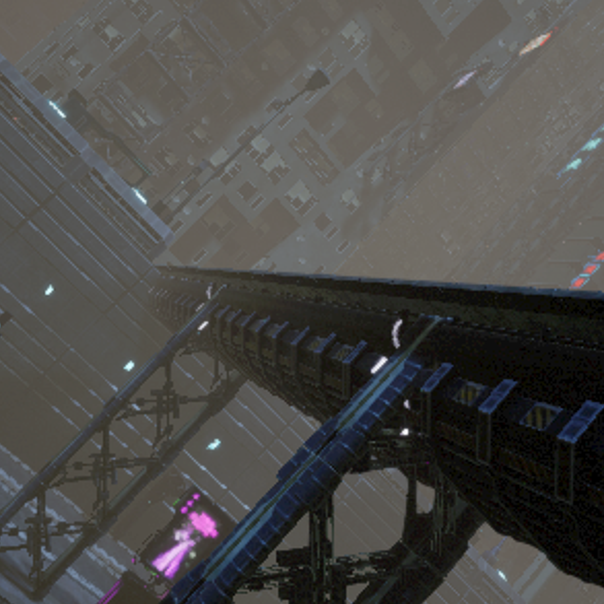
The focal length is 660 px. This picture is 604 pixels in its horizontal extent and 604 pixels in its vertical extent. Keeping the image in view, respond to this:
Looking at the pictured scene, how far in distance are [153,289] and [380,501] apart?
1952cm

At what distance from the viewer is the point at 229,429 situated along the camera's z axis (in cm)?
3720

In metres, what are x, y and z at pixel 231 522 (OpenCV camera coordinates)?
(-2.66, 8.32, 24.35)

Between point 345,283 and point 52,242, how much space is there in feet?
80.2

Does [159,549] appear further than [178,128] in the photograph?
No

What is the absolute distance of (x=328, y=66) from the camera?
53320 millimetres

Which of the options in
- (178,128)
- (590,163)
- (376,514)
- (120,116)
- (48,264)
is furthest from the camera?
(590,163)

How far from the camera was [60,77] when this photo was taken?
151ft

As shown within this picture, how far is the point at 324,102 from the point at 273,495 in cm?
4887

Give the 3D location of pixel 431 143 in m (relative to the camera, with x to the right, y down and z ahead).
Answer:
(10.94, -13.35, 57.03)

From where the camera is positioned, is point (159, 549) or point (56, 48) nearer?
point (159, 549)

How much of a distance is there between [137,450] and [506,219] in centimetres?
5561

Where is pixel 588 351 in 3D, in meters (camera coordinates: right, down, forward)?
(3.15, 0.56, 7.33)

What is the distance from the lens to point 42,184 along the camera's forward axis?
108ft

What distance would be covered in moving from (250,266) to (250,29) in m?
17.9

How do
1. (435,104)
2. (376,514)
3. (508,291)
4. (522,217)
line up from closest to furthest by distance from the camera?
(508,291) < (376,514) < (435,104) < (522,217)

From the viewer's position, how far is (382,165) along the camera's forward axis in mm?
55488

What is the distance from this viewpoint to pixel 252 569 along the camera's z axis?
9.32m

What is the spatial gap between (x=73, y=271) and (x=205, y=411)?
14479mm

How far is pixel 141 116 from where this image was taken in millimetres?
46061

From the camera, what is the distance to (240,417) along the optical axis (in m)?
37.4

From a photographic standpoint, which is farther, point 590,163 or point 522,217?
point 522,217

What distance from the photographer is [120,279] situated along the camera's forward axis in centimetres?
3454
